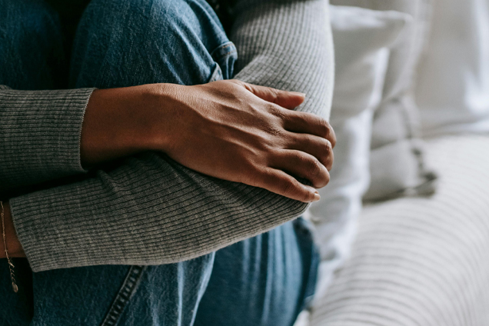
Question: point (119, 203) further than 100 centimetres from cam
(Y/N)
Answer: N.

Question: From the camera, how far is the white pillow at pixel (350, 128)?
Answer: 104.6 centimetres.

Question: Which object has the greater depth, point (364, 34) or the silver bracelet?
Answer: Point (364, 34).

Question: Seen from the camera, which is farther off, point (314, 132) or point (450, 210)?
Answer: Point (450, 210).

